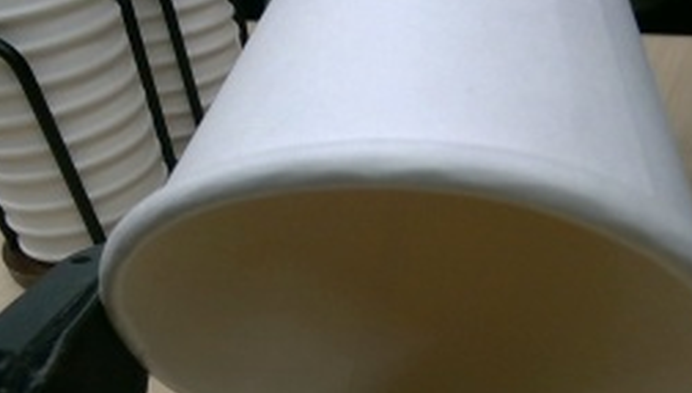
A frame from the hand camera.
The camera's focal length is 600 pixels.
> depth of point (31, 223)
Options: 164 mm | 287 mm | 94 mm | 501 mm
287 mm
> Which has the lower depth value, point (108, 169) or point (42, 311)?
Options: point (108, 169) | point (42, 311)
point (42, 311)
> What is the distance between point (149, 64) and point (108, 169), measured point to point?
Options: 61 mm | 110 mm
61 mm
> What distance separates point (177, 81) from point (100, 331)?
Options: 283 mm | 571 mm
283 mm
> If I'm looking through this camera, how far away is point (100, 331)?
Options: 52 mm | 78 mm
78 mm
> Give me the range from the camera to point (177, 81).
Options: 342 mm | 180 mm | 649 mm
342 mm
> Please estimate how far point (31, 223) lies from point (42, 311).
Options: 243 mm | 506 mm
243 mm
> Say the depth of point (149, 64).
Options: 308 mm | 527 mm
308 mm
